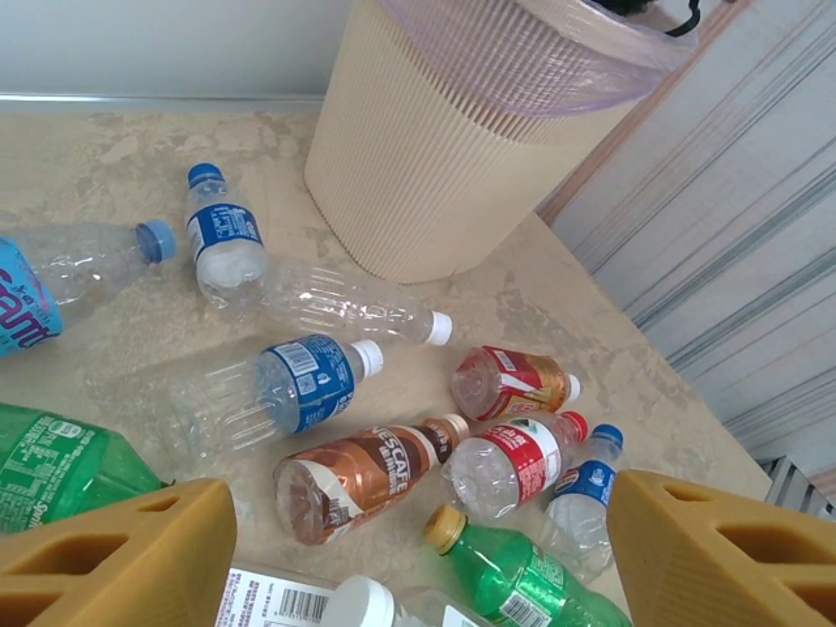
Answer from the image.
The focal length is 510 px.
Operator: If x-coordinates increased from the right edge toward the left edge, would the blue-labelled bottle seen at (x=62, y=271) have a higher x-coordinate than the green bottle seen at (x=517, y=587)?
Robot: yes
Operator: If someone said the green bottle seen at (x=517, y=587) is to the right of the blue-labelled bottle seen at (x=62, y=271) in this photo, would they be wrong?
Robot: no
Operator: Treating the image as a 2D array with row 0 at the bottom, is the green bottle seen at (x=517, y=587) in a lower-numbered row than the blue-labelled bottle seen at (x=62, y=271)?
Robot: yes
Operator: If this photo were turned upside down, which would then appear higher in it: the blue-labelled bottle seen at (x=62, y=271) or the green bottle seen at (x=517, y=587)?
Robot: the green bottle
